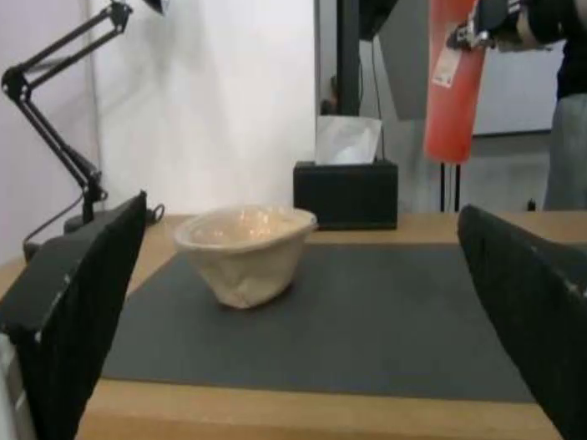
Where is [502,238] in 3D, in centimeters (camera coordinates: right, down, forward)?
(5.1, 0.3, 10.3)

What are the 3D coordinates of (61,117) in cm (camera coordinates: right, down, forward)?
(-55.6, -18.5, 93.5)

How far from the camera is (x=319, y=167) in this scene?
78.5 cm

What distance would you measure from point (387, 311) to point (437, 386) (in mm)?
127

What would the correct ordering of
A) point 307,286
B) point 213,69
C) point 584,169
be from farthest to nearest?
point 584,169 → point 213,69 → point 307,286

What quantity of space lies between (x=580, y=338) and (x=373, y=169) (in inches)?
27.95

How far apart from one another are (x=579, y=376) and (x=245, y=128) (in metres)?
0.894

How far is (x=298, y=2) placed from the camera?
898mm

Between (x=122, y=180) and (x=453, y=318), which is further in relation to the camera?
(x=122, y=180)

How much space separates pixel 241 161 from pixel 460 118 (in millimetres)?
560

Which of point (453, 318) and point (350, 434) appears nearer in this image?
point (350, 434)

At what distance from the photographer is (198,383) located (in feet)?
1.150

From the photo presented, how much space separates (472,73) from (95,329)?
48.5 cm

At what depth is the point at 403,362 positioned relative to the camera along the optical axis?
0.370 meters

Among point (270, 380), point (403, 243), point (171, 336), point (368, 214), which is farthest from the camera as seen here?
point (368, 214)

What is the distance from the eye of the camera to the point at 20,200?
0.965 meters

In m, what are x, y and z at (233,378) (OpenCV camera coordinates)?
(-0.054, 0.105, 0.356)

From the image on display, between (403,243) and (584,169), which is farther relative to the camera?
(584,169)

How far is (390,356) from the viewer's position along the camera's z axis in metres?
0.379

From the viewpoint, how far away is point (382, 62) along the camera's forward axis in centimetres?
281.6

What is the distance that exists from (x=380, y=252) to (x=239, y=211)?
22.7 cm

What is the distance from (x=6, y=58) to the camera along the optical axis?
0.923 meters

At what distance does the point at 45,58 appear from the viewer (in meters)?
0.772
